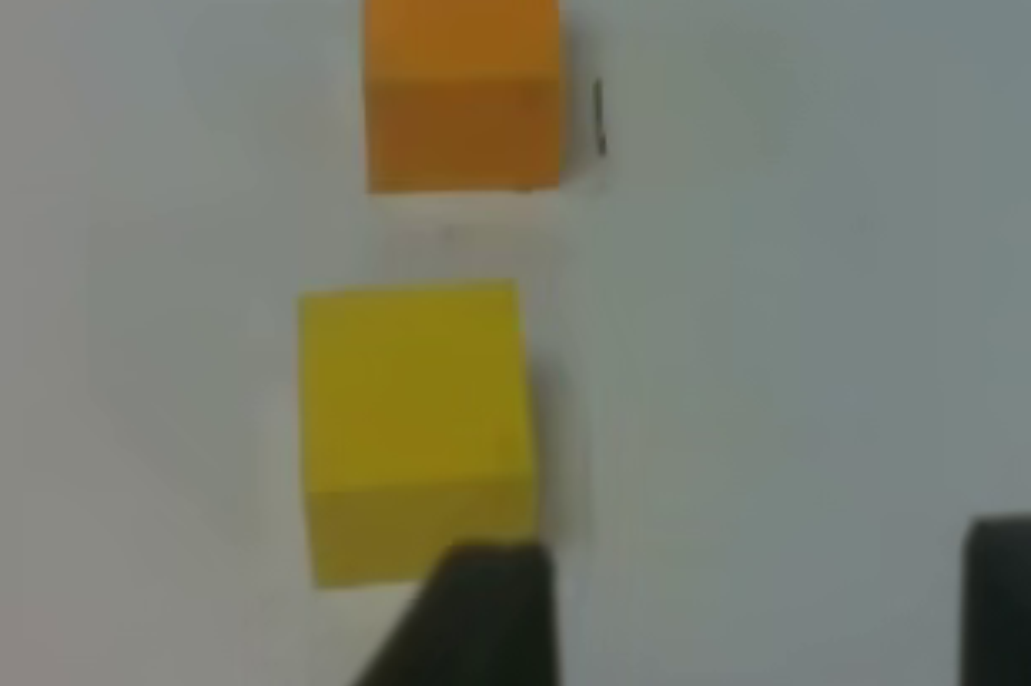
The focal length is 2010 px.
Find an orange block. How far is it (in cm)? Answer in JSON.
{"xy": [460, 51], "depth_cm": 39.4}
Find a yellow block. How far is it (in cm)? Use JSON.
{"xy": [413, 430], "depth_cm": 34.7}
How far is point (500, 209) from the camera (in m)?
0.420
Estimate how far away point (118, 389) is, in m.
0.386
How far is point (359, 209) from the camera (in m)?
0.416
